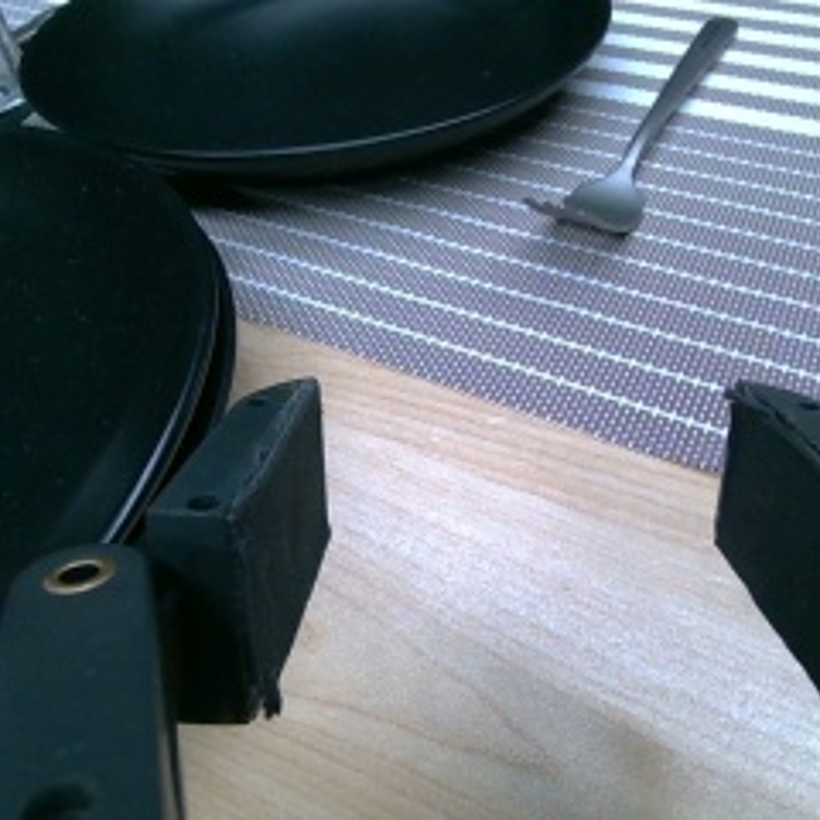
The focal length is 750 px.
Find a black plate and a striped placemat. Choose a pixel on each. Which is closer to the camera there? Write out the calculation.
Black plate: pixel (261, 90), depth ≈ 27.5 cm
Striped placemat: pixel (773, 281), depth ≈ 20.0 cm
Comparison: 20.0 < 27.5
Closer: striped placemat
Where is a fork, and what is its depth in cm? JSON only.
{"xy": [592, 196], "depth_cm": 22.2}
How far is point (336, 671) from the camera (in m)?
0.14
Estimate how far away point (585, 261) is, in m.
0.21
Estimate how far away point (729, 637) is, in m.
0.14
